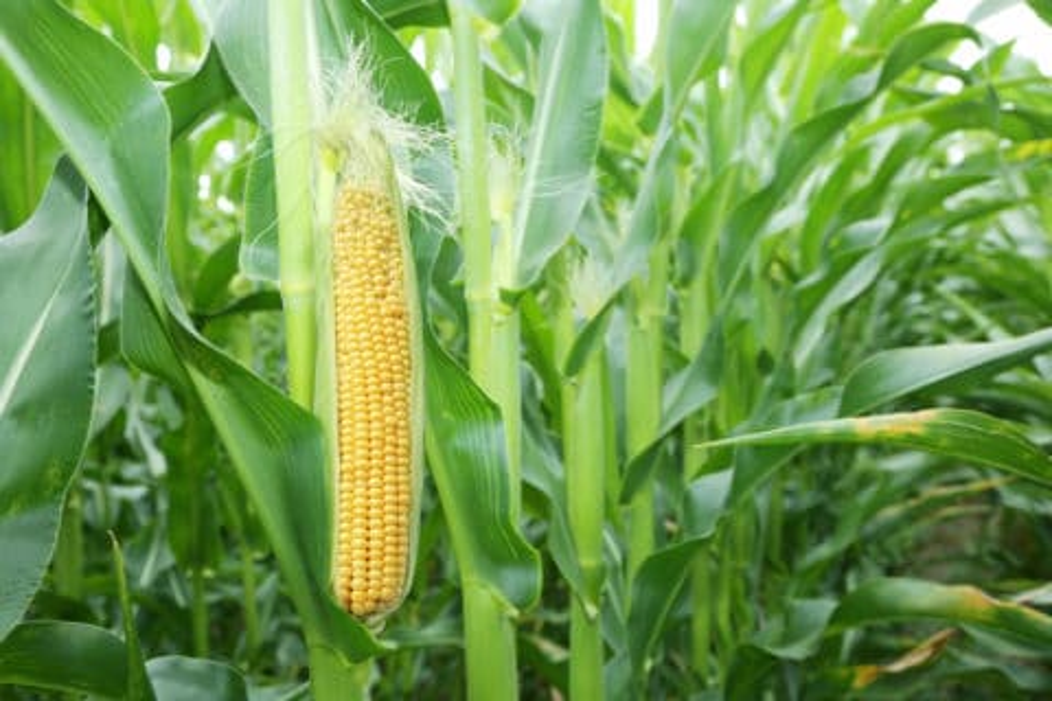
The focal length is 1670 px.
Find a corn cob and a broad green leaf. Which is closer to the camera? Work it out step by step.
Corn cob: at (371, 401), depth: about 73.3 cm
Broad green leaf: at (476, 483), depth: about 81.8 cm
Depths: 73.3 < 81.8
Closer: corn cob
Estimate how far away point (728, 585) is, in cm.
116.8
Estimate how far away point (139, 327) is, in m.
0.784
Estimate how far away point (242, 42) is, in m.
0.809
